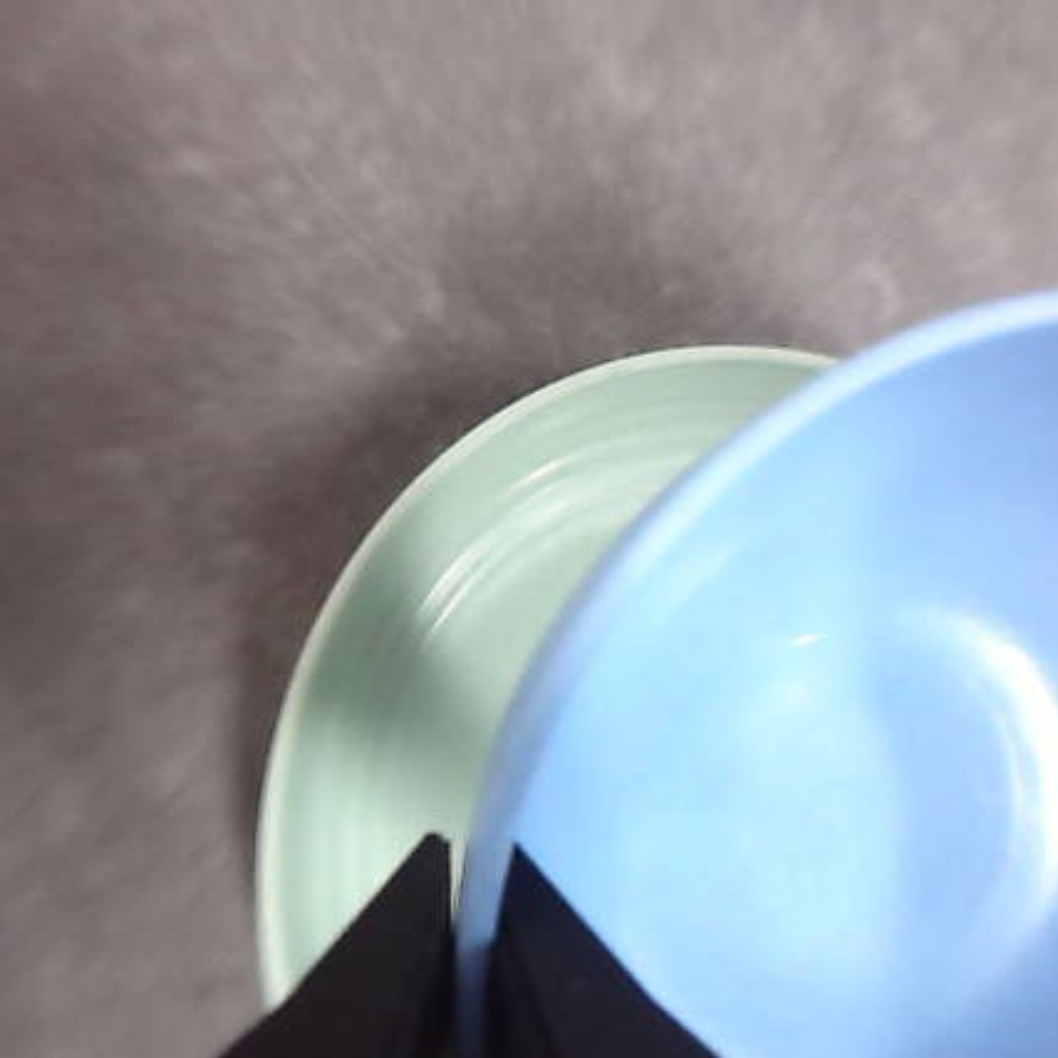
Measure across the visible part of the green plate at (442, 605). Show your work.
Actual size ≈ 13.3 cm
Edges: (257, 909), (671, 349)
Apparent size = √((671 - 257)² + (909 - 349)²) = 696 px
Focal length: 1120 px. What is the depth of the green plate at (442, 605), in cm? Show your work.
Distance from the camera = focal length · actual size / apparent size = 1120 · 13.3 / 696 = 21.4 cm
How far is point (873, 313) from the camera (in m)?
0.270
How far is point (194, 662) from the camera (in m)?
0.222
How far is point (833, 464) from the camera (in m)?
0.130
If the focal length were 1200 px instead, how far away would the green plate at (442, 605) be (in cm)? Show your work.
Distance from the camera = focal length · actual size / apparent size = 1200 · 13.3 / 696 = 22.9 cm
